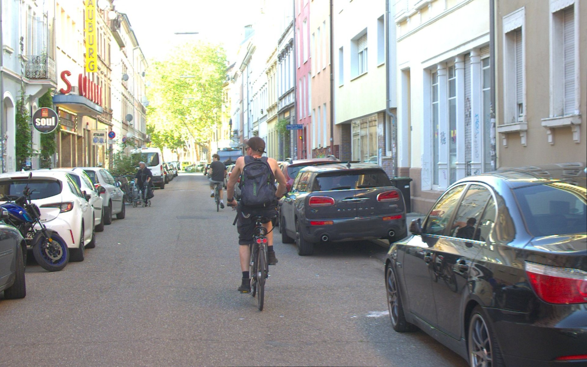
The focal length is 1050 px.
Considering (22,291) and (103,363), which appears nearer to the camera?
(103,363)

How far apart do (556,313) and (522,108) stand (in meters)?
13.9

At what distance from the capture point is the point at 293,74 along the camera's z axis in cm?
6461

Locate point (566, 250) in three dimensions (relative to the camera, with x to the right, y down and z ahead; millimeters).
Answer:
(1577, 400, 6007)

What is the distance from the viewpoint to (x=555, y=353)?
5751 mm

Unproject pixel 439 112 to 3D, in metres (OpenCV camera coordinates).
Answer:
(3.70, -1.68, 26.19)

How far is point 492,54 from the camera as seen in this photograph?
21.5 meters

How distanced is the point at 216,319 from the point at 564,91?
28.5ft

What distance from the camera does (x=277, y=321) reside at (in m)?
10.0

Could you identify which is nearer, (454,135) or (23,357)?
(23,357)

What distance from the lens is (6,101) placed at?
3339cm

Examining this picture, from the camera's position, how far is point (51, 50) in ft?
142

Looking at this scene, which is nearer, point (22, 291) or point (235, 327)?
point (235, 327)

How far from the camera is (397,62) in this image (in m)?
29.5

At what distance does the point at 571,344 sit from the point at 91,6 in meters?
54.1

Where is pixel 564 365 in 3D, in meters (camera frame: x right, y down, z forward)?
(1.46, 0.98, 5.60)

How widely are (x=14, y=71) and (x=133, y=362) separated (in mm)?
28044

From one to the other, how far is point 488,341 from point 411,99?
22.6 metres

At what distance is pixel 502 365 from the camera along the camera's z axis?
6.47 m

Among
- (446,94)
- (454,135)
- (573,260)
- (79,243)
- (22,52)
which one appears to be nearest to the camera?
(573,260)

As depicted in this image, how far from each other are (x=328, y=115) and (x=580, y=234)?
3999 cm

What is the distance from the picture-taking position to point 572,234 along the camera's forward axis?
20.2ft

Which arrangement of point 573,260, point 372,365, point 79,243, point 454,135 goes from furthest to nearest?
1. point 454,135
2. point 79,243
3. point 372,365
4. point 573,260
